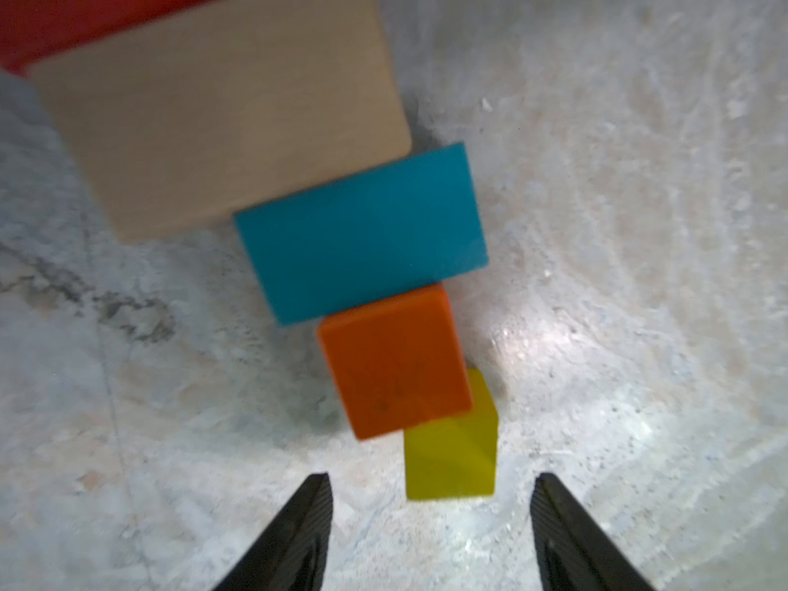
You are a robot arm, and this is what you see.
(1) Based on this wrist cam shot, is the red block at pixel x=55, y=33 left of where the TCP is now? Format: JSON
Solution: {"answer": true}
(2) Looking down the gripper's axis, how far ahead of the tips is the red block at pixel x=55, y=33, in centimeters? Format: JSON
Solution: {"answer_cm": 1.0}
